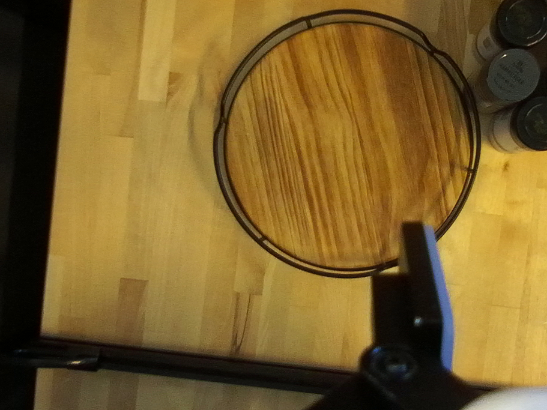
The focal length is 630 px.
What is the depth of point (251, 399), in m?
0.626
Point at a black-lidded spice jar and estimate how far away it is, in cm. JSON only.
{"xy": [516, 29], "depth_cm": 49.7}
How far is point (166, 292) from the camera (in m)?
0.622
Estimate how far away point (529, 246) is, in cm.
61.3
